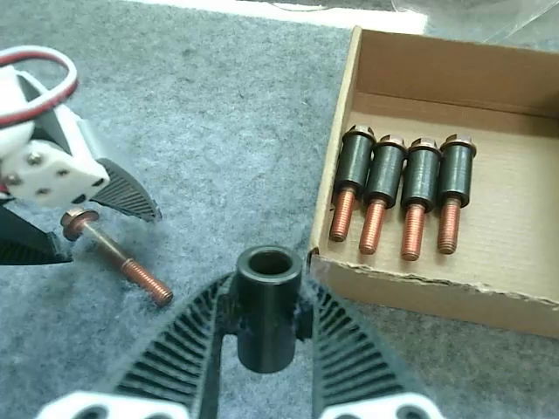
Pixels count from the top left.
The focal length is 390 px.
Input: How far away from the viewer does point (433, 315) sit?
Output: approximately 19.8 cm
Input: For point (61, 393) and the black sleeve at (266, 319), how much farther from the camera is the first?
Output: approximately 6.8 cm
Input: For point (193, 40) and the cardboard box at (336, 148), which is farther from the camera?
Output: point (193, 40)
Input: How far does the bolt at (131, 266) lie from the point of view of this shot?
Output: approximately 20.5 cm
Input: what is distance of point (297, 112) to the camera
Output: approximately 27.1 cm
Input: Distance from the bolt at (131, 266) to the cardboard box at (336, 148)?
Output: approximately 12.1 cm
